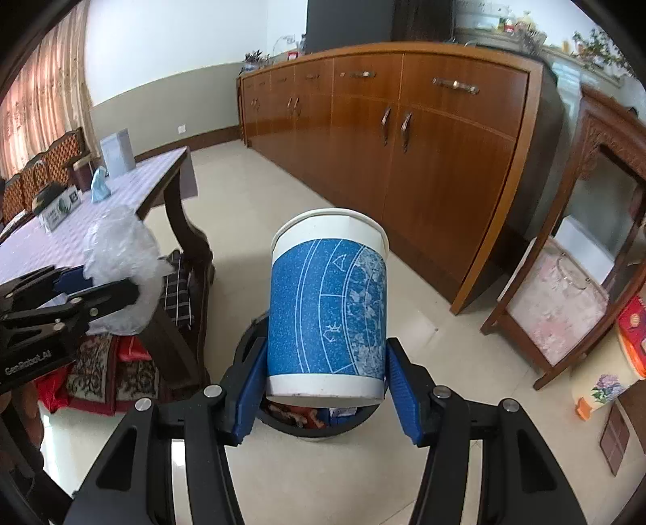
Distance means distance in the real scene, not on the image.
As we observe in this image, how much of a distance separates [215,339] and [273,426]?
44.1cm

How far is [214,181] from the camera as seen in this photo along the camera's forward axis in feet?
4.940

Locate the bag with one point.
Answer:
[117,259]

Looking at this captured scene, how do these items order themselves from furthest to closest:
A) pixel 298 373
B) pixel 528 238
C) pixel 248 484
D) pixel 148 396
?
pixel 528 238 > pixel 148 396 > pixel 248 484 > pixel 298 373

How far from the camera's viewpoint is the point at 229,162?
1816 millimetres

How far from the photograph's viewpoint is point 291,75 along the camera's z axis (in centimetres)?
100.5

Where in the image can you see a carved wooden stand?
[571, 176]

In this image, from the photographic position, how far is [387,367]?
0.104 meters

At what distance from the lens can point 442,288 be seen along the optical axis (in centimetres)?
76.3

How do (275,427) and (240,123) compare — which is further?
(240,123)

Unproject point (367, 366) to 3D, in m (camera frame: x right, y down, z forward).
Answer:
(0.016, 0.034, 0.091)

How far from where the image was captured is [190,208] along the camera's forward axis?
1231mm

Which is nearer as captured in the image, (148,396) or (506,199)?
(148,396)

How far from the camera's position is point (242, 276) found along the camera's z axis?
84.0cm

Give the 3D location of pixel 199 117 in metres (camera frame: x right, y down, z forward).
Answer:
(-1.397, -1.777, 2.050)

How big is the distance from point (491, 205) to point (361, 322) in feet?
1.971

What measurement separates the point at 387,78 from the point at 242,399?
2.846 ft

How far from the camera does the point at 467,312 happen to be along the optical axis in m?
0.736

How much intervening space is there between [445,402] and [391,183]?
0.830 metres
